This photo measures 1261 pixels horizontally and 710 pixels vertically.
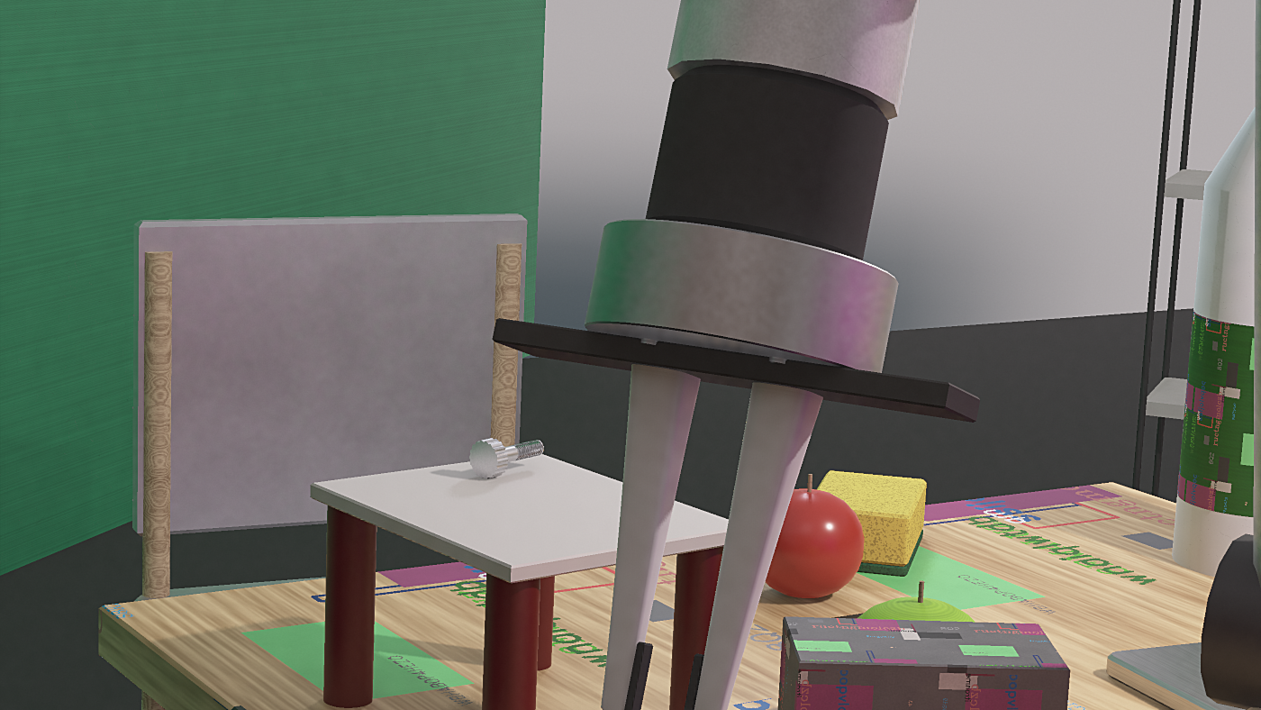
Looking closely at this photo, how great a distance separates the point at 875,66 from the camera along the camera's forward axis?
579 millimetres

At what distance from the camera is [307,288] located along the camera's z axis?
8.447 feet

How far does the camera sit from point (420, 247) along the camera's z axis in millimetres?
2617

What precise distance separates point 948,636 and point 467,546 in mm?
217

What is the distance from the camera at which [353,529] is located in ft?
3.870

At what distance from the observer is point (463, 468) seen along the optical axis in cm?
123.2

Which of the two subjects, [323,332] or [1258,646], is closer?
[1258,646]

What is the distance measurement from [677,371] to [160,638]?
0.758 metres

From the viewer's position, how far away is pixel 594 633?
52.36 inches

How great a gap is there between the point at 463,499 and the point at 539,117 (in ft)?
16.598

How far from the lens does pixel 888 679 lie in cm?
105.8

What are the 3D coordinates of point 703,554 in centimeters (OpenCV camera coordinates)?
(3.3, 9.2, 114.3)

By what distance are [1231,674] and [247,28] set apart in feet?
12.957

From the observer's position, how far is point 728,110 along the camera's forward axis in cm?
57.4

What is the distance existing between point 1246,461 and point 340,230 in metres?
1.303

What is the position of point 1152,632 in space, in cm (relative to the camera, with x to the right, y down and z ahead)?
(29.0, 15.4, 137.7)

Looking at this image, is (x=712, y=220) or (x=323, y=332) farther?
(x=323, y=332)

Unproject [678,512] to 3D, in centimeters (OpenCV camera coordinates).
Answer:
(2.3, 7.4, 116.7)

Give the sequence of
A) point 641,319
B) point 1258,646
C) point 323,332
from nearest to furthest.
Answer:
point 641,319
point 1258,646
point 323,332

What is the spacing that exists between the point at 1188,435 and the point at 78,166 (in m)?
3.093

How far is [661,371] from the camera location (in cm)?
59.1

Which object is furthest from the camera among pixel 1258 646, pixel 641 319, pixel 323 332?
pixel 323 332
